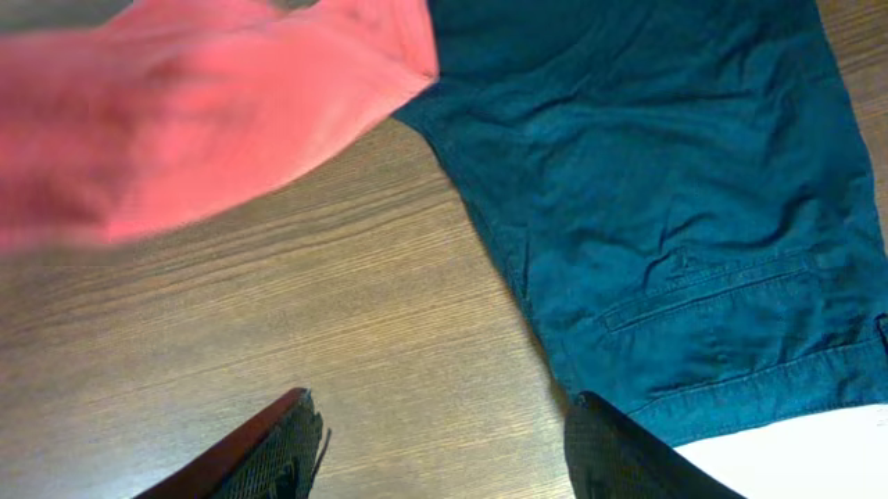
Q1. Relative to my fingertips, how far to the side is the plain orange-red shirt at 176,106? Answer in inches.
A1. That's 8.0 in to the left.

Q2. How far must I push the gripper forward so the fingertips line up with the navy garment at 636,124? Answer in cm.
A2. Roughly 25.5 cm ahead of the tips.

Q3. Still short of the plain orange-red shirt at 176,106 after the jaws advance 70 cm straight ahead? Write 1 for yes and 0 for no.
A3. 0

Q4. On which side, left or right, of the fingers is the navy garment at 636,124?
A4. That's right.

